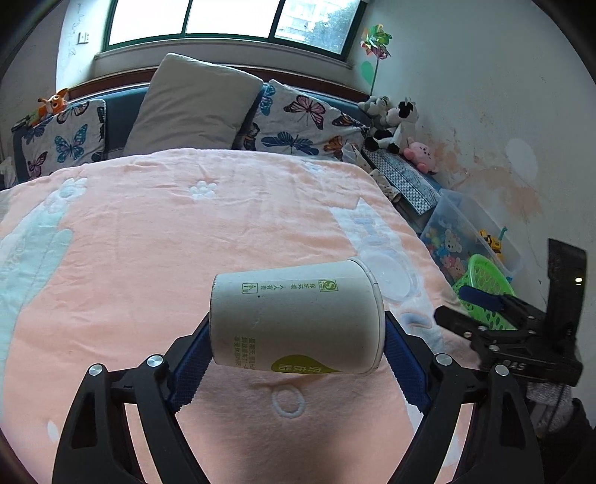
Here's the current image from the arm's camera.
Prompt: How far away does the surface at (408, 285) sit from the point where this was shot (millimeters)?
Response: 268 mm

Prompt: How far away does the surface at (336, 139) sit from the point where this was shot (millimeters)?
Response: 1014 mm

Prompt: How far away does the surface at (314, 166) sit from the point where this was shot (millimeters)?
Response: 427 mm

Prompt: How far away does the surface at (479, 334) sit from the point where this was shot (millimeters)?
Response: 125 mm

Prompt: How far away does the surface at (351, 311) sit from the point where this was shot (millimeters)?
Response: 100 mm

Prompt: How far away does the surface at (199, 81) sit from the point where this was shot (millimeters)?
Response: 697 mm

